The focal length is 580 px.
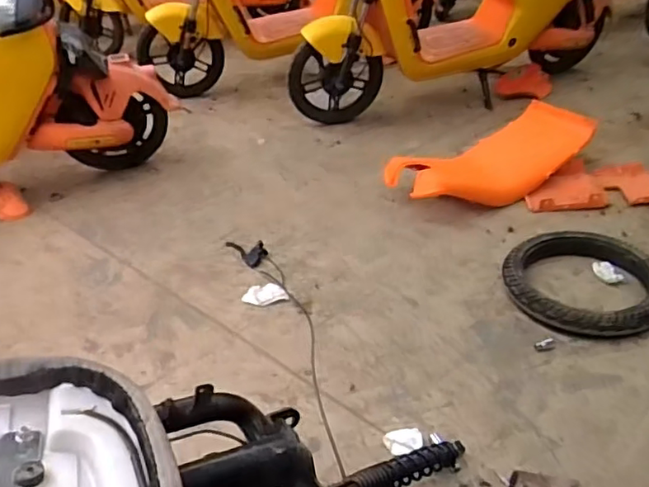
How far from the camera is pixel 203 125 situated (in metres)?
2.306

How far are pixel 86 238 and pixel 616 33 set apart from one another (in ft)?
6.681

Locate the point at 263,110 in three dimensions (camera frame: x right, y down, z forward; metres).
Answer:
(-0.246, -0.540, 2.354)

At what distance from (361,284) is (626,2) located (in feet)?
5.235

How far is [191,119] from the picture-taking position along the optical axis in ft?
7.721

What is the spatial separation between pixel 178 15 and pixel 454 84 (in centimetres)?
110.3

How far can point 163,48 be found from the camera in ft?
7.818

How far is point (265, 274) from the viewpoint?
1.506 meters

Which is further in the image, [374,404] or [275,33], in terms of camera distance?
[275,33]

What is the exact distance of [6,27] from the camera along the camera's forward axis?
61.49 inches

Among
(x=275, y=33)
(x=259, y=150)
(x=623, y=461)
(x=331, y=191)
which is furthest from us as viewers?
(x=275, y=33)

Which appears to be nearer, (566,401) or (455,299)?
(566,401)

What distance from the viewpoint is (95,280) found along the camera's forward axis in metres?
1.531

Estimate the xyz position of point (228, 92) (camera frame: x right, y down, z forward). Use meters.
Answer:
(-0.418, -0.653, 2.524)

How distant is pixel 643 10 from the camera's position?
6.724 ft

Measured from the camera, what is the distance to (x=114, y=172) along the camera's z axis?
6.678 ft

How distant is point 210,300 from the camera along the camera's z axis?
1.454m

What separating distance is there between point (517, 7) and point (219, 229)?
1193 mm

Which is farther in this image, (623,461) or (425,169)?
(425,169)

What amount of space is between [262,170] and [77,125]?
0.585 meters

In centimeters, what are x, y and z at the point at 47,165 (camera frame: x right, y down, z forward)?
(-97.4, -27.4, 206.7)

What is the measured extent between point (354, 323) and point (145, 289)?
0.564 meters

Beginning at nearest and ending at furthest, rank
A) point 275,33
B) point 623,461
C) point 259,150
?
point 623,461 < point 259,150 < point 275,33
